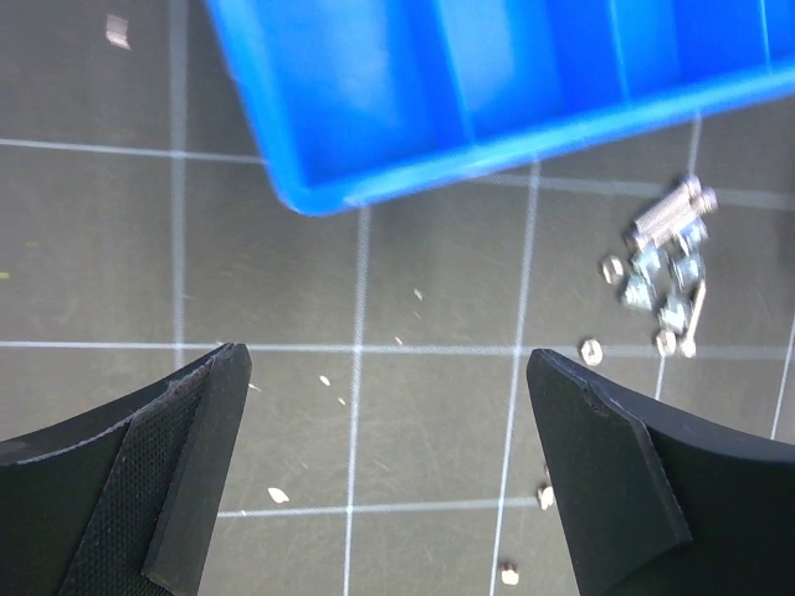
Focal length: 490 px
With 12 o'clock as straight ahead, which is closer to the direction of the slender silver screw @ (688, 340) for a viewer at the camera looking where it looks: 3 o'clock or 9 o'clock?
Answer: 3 o'clock
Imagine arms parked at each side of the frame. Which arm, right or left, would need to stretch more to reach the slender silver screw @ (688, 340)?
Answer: left
